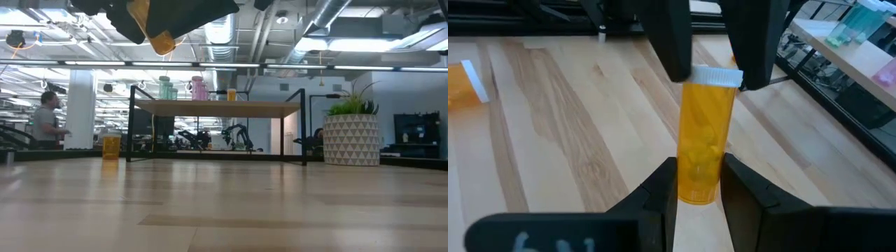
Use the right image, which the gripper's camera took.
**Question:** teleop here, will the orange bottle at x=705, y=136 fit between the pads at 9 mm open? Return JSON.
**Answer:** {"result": false}

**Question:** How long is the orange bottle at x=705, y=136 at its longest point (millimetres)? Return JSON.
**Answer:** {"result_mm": 64}

